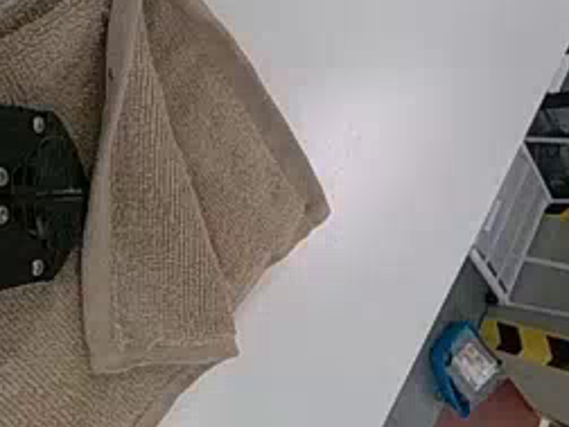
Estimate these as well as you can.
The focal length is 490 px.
Q1. In the actual world, the point at 558,367 is how far from the point at 294,193? In m, please. Answer in JSON.
A1. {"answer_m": 1.924}

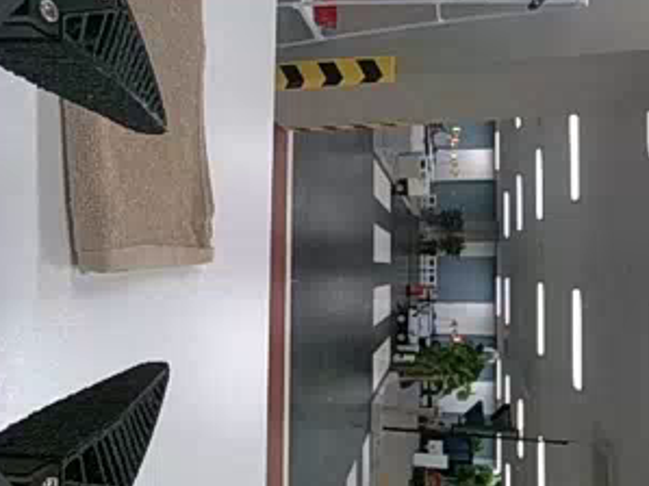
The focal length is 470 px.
Q2. In the actual world, the point at 474,424 is how far from the point at 24,105? In m, please. Answer in JSON.
A2. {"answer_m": 6.998}

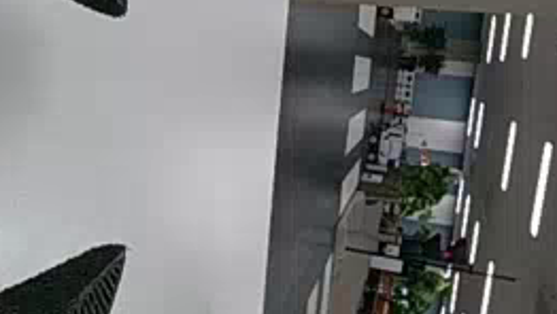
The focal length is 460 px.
Q3. In the actual world, the point at 143,136 is how far from the point at 394,181? In m, please. Answer in JSON.
A3. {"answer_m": 9.207}

